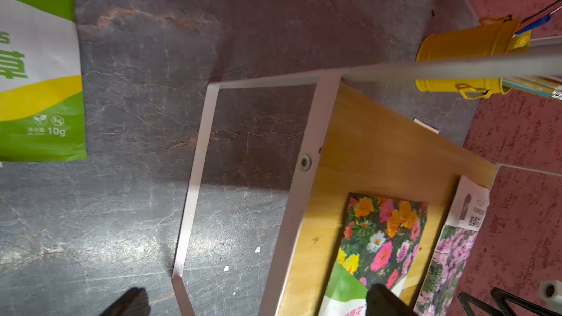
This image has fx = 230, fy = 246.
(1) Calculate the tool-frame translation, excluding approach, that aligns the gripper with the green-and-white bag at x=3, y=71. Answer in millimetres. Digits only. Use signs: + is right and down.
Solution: (-165, -73)
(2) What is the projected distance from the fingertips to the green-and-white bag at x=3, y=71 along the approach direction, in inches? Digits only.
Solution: 3.8
